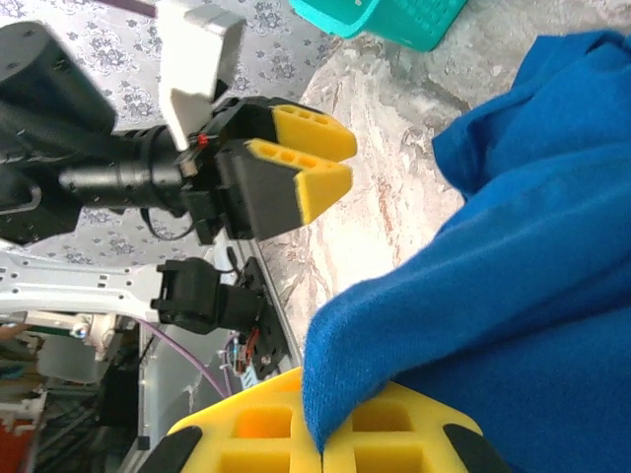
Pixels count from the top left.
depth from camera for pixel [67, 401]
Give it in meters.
3.189m from the camera.

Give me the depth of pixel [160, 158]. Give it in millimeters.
Roughly 246mm.

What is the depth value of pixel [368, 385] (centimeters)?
Its depth is about 6.9cm.

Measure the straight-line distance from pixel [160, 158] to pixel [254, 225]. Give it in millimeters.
approx 77mm

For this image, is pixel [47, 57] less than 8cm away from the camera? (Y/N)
N.

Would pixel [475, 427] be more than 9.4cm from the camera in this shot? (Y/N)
N.

